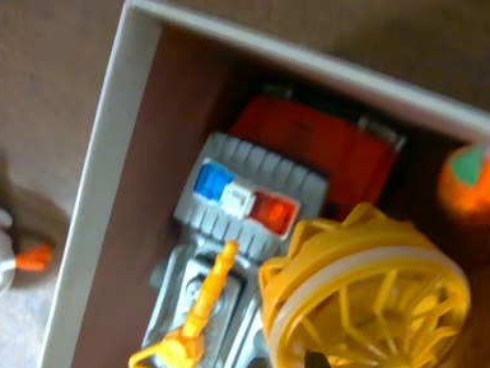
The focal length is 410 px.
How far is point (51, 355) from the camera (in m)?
0.131
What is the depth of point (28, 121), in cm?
23.4
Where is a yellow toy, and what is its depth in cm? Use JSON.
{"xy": [364, 290], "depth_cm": 10.2}
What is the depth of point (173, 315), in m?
0.124
